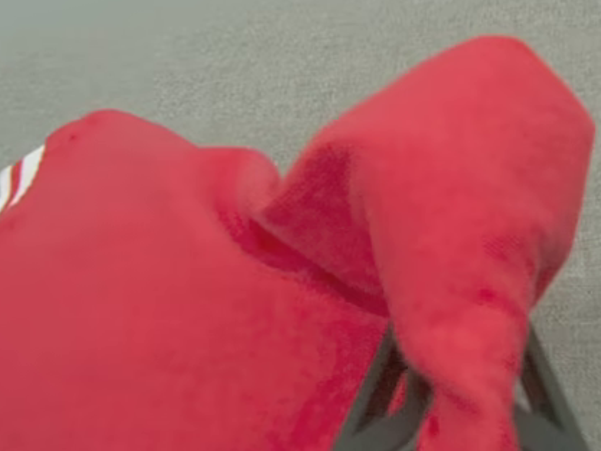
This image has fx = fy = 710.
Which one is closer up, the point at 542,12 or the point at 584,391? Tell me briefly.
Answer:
The point at 584,391, I think.
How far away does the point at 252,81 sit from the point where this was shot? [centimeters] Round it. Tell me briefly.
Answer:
I'd say 31 centimeters.
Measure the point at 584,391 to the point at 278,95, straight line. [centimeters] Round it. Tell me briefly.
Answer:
I get 18 centimeters.
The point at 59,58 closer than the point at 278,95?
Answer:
no
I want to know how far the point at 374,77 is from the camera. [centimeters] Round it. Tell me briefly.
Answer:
The depth is 27 centimeters.
